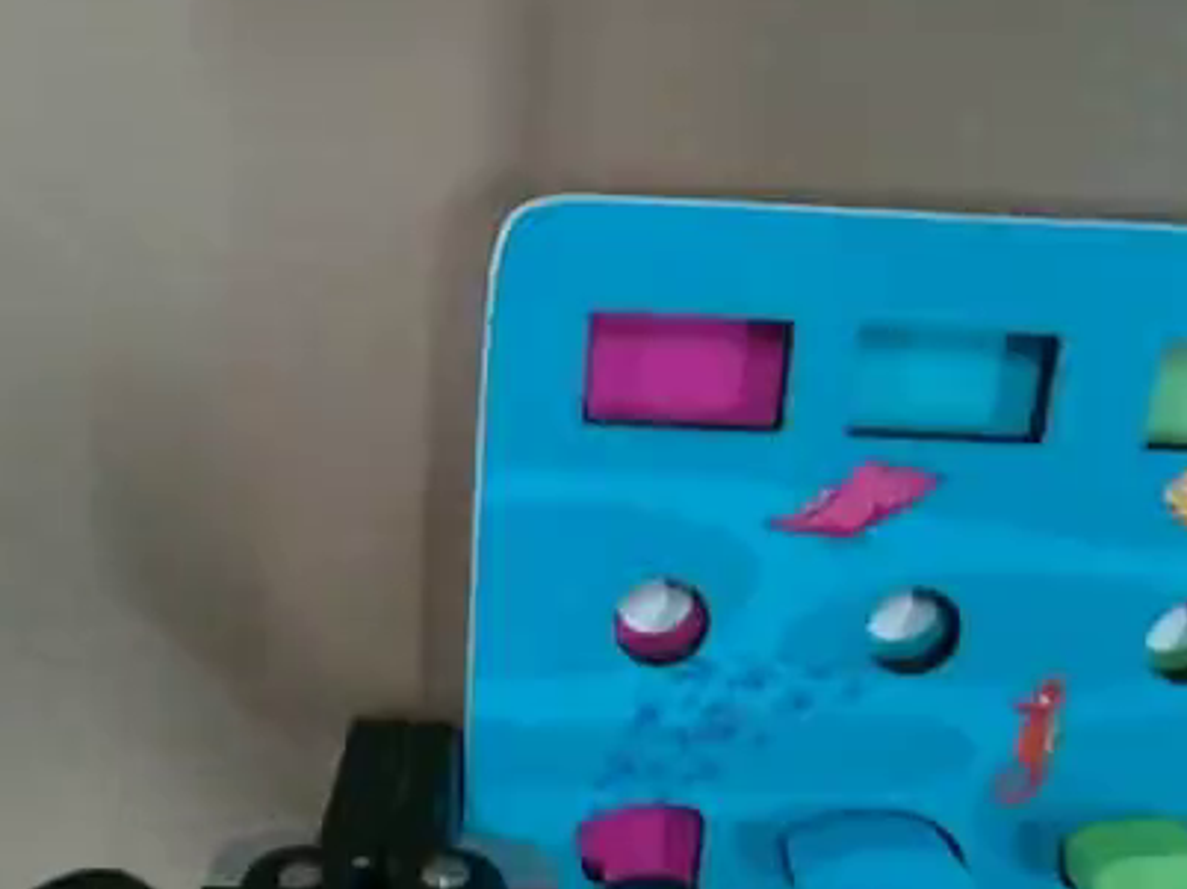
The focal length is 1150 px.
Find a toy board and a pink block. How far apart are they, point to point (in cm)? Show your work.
Toy board: at (940, 589), depth ≈ 14.2 cm
Pink block: at (656, 367), depth ≈ 13.6 cm
Difference across the image ≈ 4.6 cm
Depth difference = 14.2 − 13.6 = 0.6 cm
Distance = √(difference across the image² + depth difference²) = √(4.6² + 0.6²) = 4.6 cm
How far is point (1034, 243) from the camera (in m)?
0.132
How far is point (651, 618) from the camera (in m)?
0.146
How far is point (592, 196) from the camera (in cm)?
13.8
